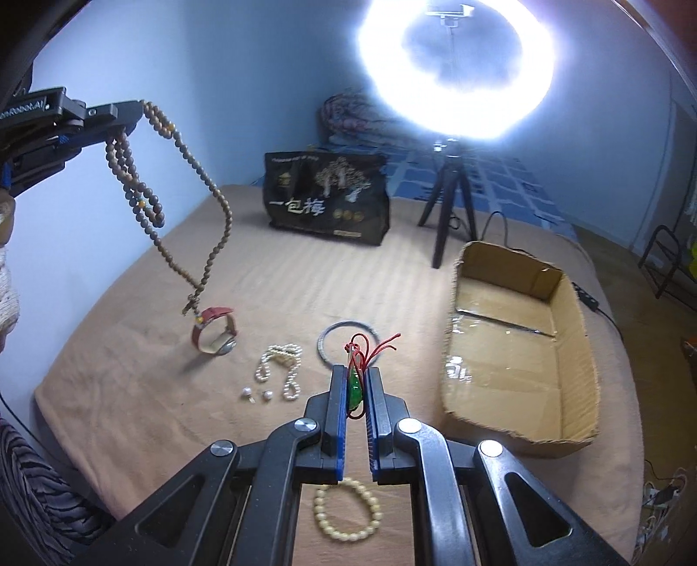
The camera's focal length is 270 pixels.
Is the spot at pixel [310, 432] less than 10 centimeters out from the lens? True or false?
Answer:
true
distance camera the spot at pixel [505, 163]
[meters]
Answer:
1.01 meters
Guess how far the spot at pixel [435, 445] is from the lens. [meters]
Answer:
0.07 meters
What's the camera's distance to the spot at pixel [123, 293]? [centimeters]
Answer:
38 centimeters
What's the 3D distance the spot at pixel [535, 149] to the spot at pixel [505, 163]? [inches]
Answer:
17 inches
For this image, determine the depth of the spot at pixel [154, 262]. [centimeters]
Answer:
44 centimeters
